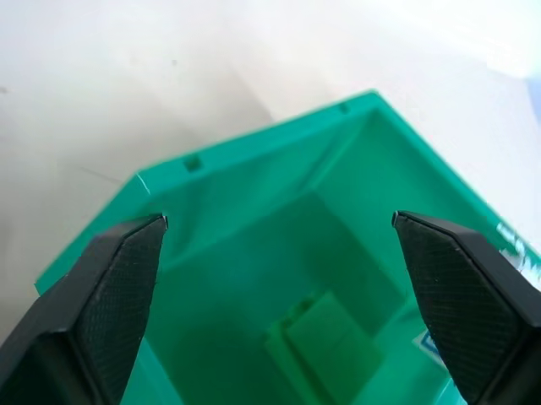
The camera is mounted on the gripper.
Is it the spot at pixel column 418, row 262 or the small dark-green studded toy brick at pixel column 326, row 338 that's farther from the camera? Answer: the small dark-green studded toy brick at pixel column 326, row 338
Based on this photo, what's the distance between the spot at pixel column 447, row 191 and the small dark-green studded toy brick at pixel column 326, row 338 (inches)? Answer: 3.9 inches
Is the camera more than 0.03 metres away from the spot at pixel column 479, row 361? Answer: yes
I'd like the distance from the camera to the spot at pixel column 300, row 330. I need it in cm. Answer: 16.3 centimetres
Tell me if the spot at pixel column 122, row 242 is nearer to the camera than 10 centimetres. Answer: yes
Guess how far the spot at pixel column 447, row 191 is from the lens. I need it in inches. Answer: 7.0 inches
